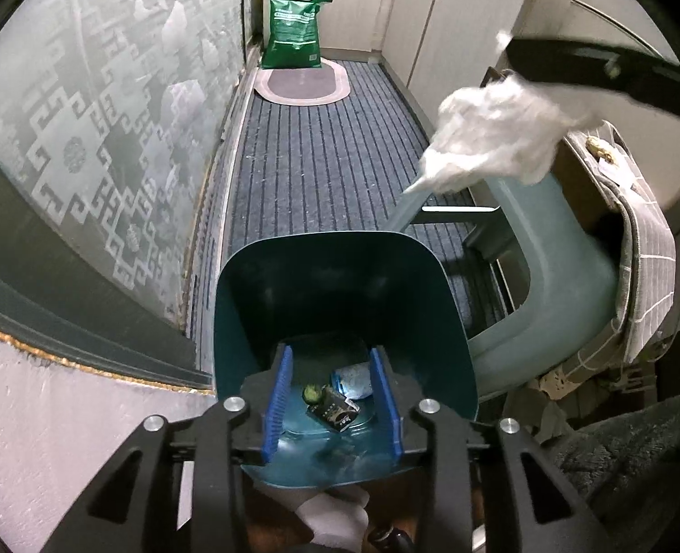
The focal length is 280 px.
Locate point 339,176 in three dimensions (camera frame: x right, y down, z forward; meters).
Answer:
(0.001, -0.263, 0.695)

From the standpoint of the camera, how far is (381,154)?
0.761m

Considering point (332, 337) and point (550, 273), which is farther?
point (332, 337)

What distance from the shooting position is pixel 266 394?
0.281 ft

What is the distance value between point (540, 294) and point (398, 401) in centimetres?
16.7

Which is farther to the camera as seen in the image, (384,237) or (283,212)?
(283,212)

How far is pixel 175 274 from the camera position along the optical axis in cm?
33.6

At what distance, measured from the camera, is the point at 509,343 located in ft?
0.676

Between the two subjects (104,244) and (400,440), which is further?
(104,244)

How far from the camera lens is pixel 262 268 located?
28.1 cm

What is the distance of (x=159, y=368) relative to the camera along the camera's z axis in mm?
228

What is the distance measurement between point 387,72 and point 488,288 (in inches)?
43.66

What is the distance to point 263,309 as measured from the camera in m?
0.347

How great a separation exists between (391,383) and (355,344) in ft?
1.347

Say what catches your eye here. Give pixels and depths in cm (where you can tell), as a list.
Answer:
- oval mat [303, 80]: 92.9 cm
- pale teal stool [558, 272]: 15.7 cm
- green bag [294, 29]
- small green ball [309, 393]
- pale blue wad [354, 381]: 45.7 cm
- dark wrapper [335, 412]: 40.6 cm

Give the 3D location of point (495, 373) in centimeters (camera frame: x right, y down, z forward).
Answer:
(15.3, 9.3, 22.8)

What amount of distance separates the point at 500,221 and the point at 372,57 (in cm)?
116.8

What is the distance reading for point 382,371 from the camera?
10.1 centimetres
